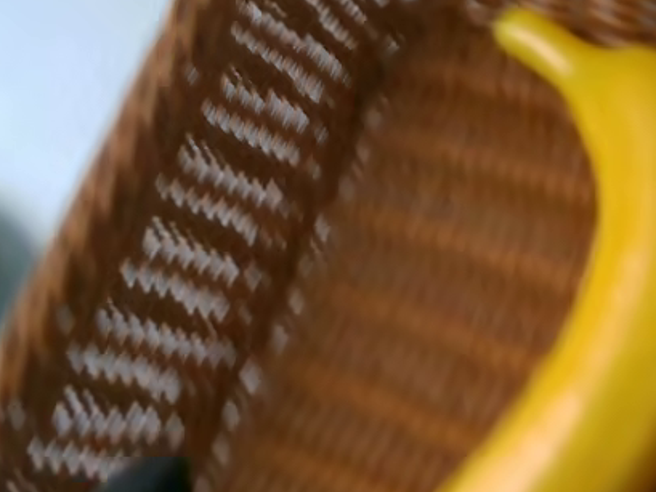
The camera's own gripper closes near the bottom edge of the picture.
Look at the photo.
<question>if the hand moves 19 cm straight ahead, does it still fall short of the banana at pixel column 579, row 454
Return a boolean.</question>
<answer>false</answer>
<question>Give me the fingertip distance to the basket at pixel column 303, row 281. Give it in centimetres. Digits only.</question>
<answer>19.5</answer>
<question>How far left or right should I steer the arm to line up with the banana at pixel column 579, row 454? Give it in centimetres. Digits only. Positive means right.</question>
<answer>2.5</answer>
